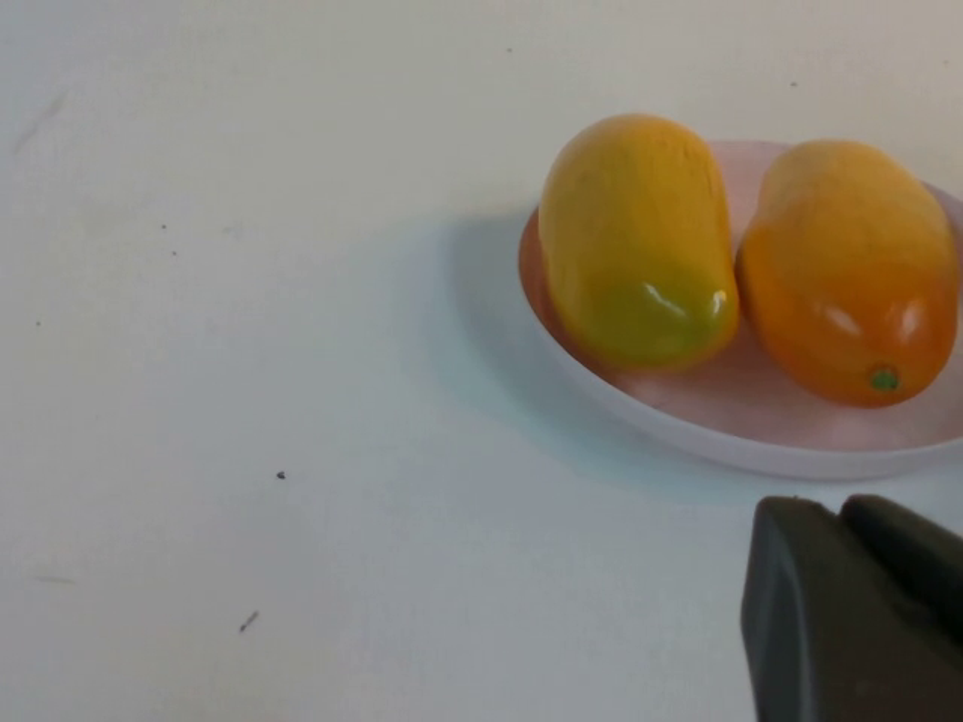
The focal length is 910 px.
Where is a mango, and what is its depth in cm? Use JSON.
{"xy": [634, 211], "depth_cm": 28.6}
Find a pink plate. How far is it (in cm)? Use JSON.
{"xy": [733, 412], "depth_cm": 29.4}
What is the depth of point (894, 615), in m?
0.08
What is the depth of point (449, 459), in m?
0.29
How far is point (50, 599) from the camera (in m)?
0.26
